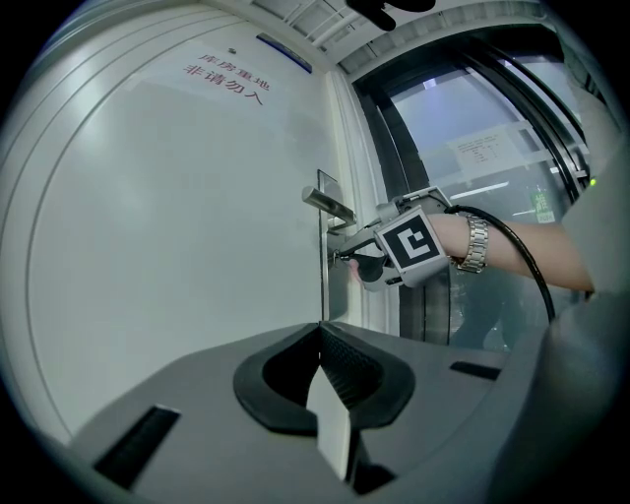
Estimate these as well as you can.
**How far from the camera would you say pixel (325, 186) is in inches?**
12.6

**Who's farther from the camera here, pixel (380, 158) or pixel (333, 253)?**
pixel (380, 158)

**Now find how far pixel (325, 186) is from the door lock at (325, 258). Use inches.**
6.5

